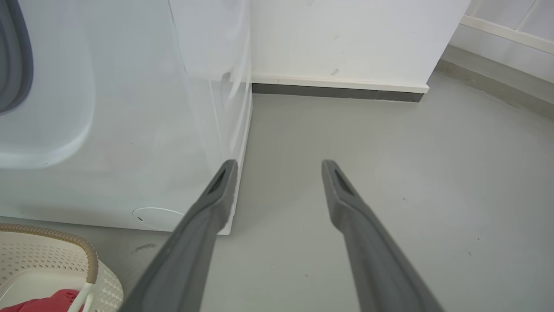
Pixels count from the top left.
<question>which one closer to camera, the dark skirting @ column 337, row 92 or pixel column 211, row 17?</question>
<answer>Pixel column 211, row 17, by the look of it.</answer>
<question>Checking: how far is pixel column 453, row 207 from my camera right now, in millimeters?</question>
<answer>About 539 millimeters.</answer>
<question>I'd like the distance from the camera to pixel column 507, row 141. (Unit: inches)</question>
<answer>The depth is 28.7 inches.</answer>
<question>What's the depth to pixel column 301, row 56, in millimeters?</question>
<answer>The camera is 745 millimeters from pixel column 301, row 56.</answer>
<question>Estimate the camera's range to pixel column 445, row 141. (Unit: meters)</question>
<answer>The camera is 0.710 meters from pixel column 445, row 141.</answer>
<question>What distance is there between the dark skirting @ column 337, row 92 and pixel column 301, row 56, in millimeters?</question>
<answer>Somewhere around 201 millimeters.</answer>
